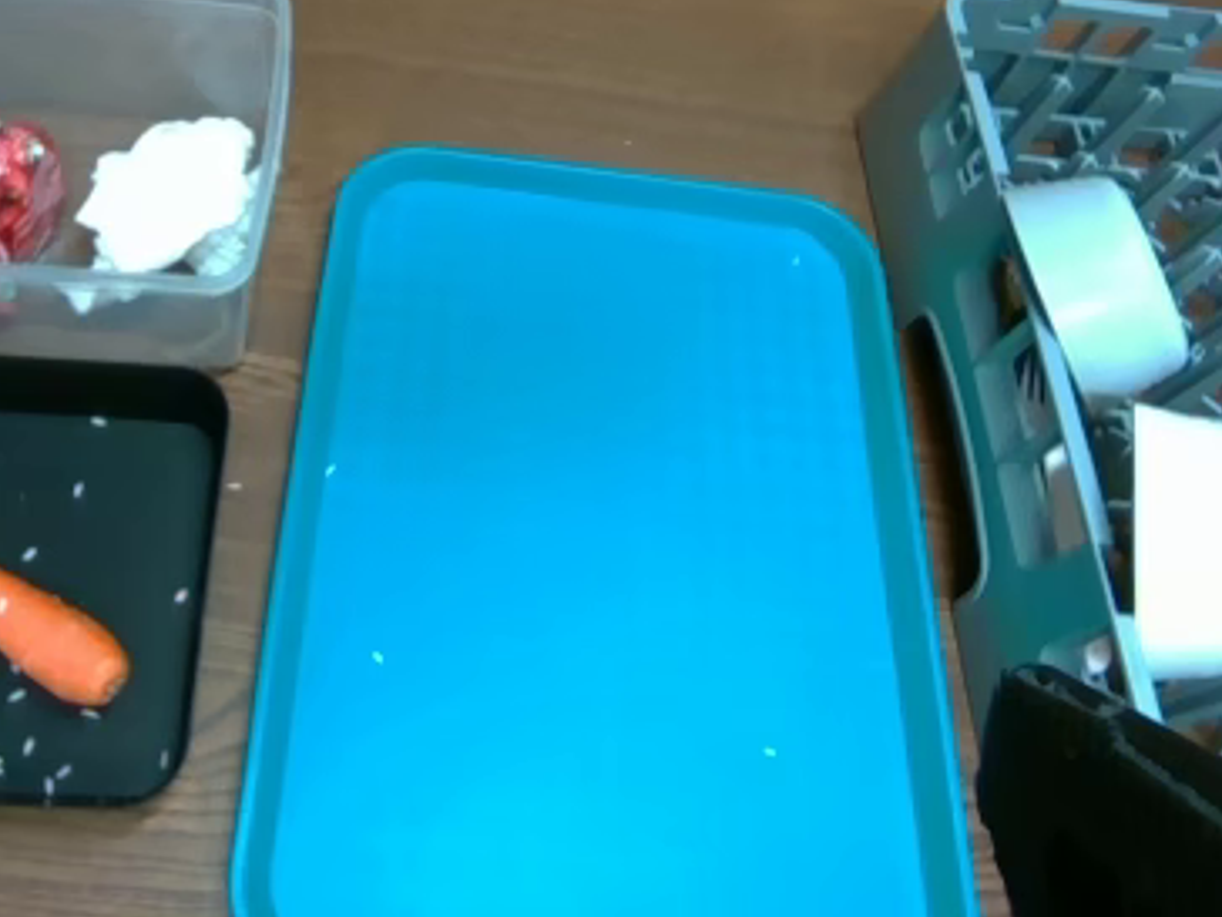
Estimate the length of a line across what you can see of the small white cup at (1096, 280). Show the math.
True size ~ 5.3 cm
Opposite edges: (1037, 304), (1155, 257)
Size in pixels = sqrt((1155 - 1037)**2 + (304 - 257)**2) = 127 px
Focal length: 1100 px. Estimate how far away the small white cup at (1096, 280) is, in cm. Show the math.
Depth = focal length * true size / size in pixels = 1100 * 5.3 / 127 = 45.9 cm
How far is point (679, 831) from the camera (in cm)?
45.5
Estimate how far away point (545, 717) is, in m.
0.473
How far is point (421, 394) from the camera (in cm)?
54.5
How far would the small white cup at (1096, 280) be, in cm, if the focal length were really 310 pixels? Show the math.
Depth = focal length * true size / size in pixels = 310 * 5.3 / 127 = 12.9 cm
